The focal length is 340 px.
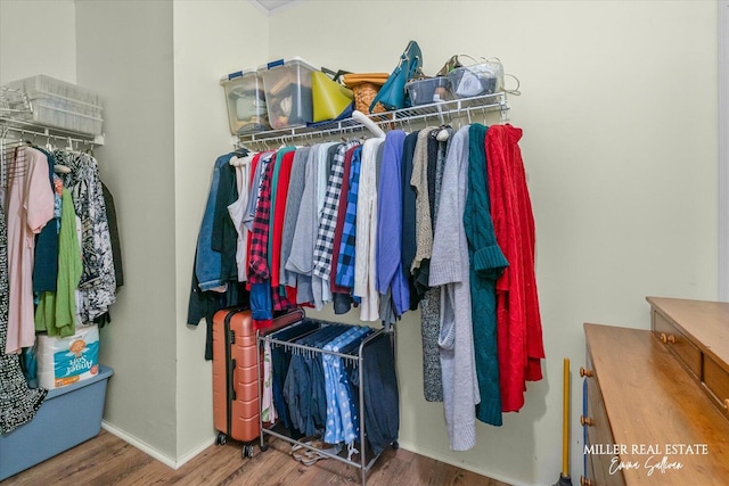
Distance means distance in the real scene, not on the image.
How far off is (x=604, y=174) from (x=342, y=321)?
146cm

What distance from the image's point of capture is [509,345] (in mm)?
1156

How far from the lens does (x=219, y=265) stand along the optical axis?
5.68 ft

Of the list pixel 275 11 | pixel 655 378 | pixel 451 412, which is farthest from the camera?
pixel 275 11

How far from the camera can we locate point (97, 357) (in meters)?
1.91

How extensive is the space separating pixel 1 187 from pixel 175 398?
128cm

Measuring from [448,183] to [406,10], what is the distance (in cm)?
116

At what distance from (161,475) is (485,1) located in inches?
107

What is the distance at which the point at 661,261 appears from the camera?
133 centimetres

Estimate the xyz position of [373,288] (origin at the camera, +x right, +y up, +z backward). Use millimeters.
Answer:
(33, -176, -1328)

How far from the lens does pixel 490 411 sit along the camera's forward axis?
116 cm

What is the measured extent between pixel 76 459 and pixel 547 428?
2312mm

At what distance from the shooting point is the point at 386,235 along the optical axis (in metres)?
1.28

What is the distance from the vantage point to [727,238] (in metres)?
1.22

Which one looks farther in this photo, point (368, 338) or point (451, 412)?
point (368, 338)

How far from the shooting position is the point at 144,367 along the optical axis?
1848 millimetres

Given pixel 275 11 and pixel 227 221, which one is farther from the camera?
pixel 275 11

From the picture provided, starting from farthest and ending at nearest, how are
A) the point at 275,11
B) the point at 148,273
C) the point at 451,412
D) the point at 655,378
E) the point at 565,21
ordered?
the point at 275,11 → the point at 148,273 → the point at 565,21 → the point at 451,412 → the point at 655,378

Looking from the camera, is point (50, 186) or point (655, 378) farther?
point (50, 186)

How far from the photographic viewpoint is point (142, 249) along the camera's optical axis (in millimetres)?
1826

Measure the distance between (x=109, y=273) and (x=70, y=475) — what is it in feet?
3.16

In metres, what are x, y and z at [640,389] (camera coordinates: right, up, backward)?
(0.67, -0.36, -0.84)

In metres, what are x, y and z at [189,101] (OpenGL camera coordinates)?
(-0.89, 0.72, -1.75)
